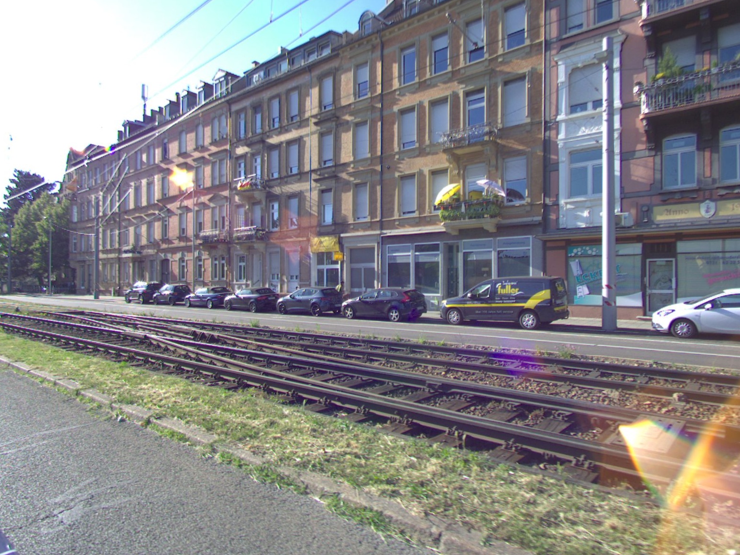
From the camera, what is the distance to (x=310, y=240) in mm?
30582

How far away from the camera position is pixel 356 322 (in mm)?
20074

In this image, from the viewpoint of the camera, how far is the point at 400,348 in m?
10.9

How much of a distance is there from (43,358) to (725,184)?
69.6 ft

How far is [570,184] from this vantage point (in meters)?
21.2

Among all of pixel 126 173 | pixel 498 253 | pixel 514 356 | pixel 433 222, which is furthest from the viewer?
pixel 126 173

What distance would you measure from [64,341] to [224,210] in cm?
2694

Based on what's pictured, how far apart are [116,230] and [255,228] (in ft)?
77.9

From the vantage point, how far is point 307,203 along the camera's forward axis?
31263 millimetres

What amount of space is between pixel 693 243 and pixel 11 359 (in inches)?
829

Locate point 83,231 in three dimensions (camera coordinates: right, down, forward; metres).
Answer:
(-34.79, -5.43, 55.88)

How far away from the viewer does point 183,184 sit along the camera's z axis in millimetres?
41586

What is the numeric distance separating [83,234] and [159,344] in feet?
179

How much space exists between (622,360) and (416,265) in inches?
671

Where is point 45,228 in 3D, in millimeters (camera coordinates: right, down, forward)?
(-41661, -6119, 58965)

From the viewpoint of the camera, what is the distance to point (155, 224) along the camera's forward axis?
44.4m

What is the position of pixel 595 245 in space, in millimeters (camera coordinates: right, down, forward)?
(9316, -1286, 20204)

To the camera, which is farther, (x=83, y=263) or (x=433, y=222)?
(x=83, y=263)

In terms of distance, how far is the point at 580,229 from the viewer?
20.6m

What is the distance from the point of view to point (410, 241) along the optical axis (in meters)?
26.1

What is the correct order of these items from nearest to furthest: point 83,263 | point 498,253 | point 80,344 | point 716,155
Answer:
point 80,344 → point 716,155 → point 498,253 → point 83,263

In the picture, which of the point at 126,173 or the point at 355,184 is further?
the point at 126,173

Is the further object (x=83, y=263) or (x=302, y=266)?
(x=83, y=263)
